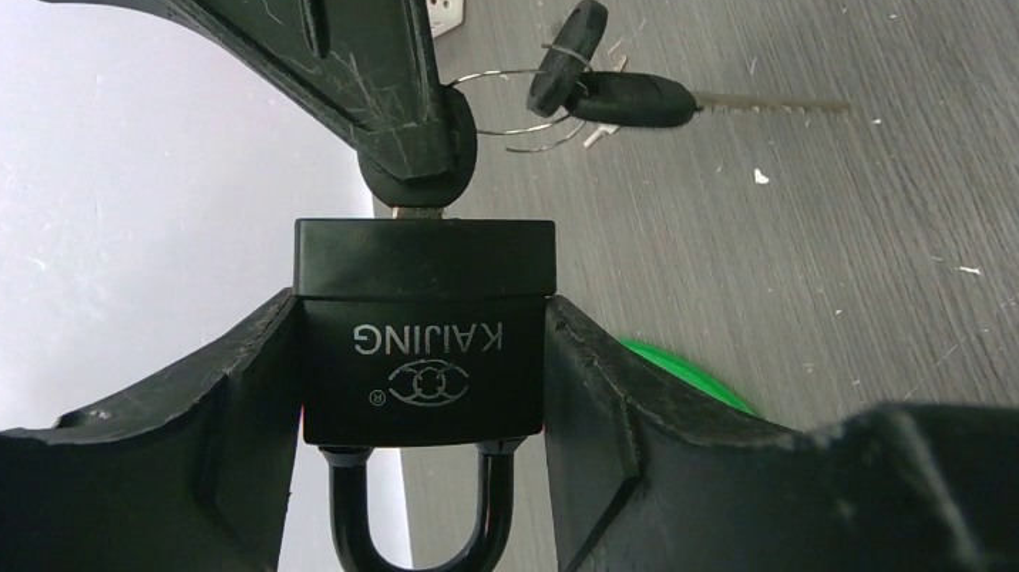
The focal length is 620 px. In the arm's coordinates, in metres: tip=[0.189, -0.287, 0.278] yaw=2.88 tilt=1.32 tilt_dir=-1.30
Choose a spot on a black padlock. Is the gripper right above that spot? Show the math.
Black padlock: at (424, 290)
Where the gripper would land: (950, 305)
Error right in the image ≈ 0.025 m, after correcting for the viewing angle (in raw pixels, the point is left of the landing spot)
Error up in the image ≈ 0.004 m
Image right, in the arm's axes = (cos(yaw), sin(yaw)) = (cos(2.88), sin(2.88)) = (-0.966, 0.259)
Image up, in the arm's axes = (-sin(yaw), cos(yaw)) = (-0.259, -0.966)
Move = error right × image right + error up × image up = 0.025 × (-0.966, 0.259) + 0.004 × (-0.259, -0.966) = (-0.025, 0.003) m
New position = tip + move = (0.189, -0.287) + (-0.025, 0.003) = (0.164, -0.284) m
Distance to move = √((-0.025)² + 0.003²) = 0.025 m
Lined up (within 0.02 m)? 0.025 ≥ 0.02, so no
